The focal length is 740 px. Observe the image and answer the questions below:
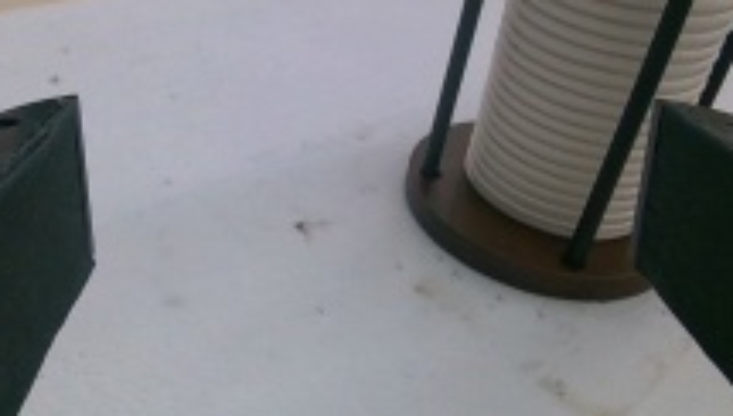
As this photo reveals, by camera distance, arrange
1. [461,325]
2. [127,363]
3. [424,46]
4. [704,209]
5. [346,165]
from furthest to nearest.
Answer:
[424,46]
[346,165]
[461,325]
[127,363]
[704,209]

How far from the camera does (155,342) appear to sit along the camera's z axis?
21.6 cm

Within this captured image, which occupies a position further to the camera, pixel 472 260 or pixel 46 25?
pixel 46 25

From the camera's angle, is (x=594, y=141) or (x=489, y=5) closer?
(x=594, y=141)

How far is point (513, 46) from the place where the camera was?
0.257 meters

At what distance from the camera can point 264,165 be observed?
30.4cm

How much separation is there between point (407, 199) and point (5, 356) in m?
0.231

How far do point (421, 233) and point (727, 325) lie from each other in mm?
191

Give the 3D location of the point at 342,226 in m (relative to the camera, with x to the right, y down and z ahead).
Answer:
(-0.009, 0.006, 0.278)

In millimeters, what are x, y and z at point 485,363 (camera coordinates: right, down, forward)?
(35, 46, 234)

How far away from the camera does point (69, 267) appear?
0.310 feet

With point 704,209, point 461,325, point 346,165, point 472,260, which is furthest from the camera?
point 346,165

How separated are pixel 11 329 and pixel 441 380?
16.2 cm

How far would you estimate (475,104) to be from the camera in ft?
1.248

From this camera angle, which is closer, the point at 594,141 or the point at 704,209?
the point at 704,209

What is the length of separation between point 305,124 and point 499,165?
0.100m

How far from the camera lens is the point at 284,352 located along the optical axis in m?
0.222

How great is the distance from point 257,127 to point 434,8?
215 millimetres

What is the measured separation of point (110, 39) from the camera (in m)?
0.380

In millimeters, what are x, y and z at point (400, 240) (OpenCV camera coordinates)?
(12, 11, 277)

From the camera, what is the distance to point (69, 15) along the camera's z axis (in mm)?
398

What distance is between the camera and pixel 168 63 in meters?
0.368

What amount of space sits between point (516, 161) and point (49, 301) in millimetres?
204
